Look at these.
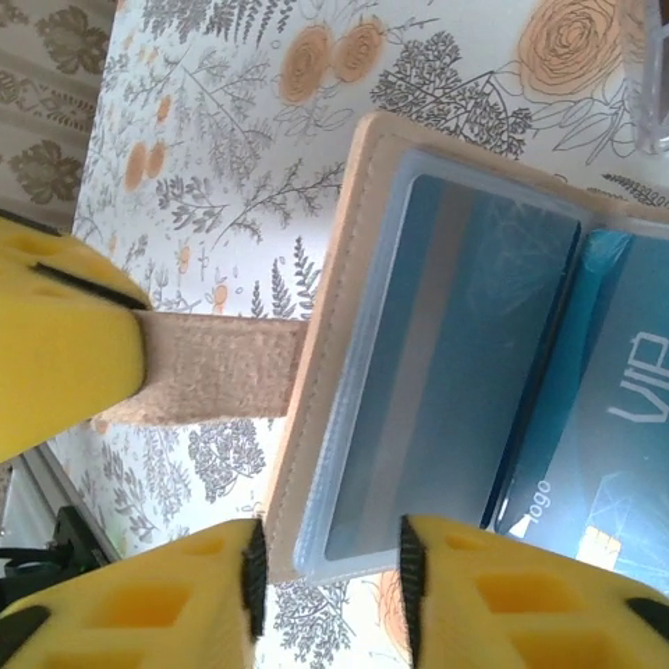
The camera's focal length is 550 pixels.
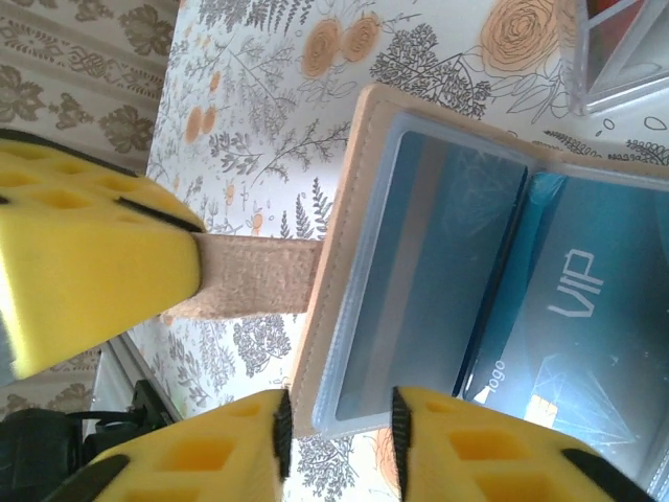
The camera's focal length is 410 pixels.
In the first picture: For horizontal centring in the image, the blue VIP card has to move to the left.
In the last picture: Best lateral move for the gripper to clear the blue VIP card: left.
